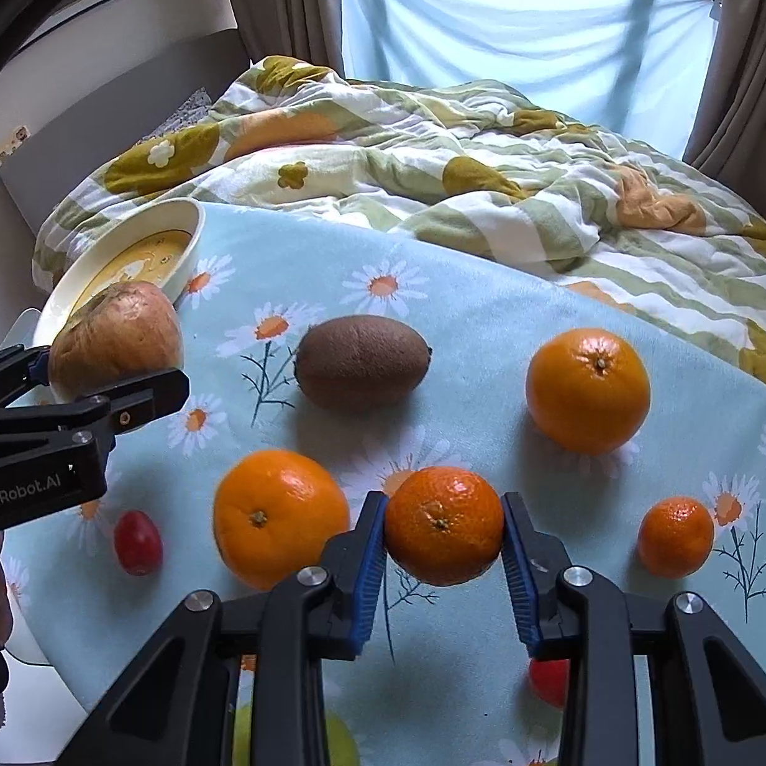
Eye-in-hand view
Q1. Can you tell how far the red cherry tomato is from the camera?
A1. 0.133 meters.

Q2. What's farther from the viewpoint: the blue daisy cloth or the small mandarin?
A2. The blue daisy cloth.

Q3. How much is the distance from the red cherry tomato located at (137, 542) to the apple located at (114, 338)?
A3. 0.098 meters.

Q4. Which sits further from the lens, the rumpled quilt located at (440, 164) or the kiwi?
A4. The rumpled quilt.

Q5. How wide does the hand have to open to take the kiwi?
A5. 0.064 meters.

